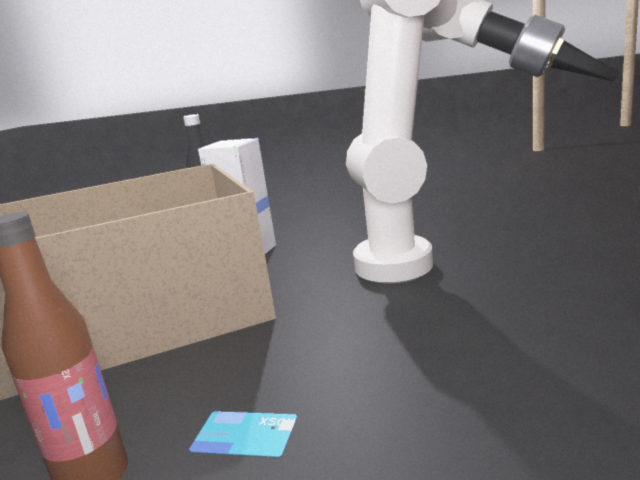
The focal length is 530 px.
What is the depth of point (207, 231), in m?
0.622
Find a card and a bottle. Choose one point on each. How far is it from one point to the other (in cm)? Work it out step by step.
Card: at (245, 434), depth ~ 47.6 cm
Bottle: at (55, 365), depth ~ 39.2 cm
Difference across the image ~ 15.3 cm
Depth difference = 47.6 - 39.2 = 8.4 cm
Total distance = sqrt(difference across the image**2 + depth difference**2) = sqrt(15.3**2 + 8.4**2) = 17.5 cm
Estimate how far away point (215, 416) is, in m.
0.507
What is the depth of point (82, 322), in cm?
41.4
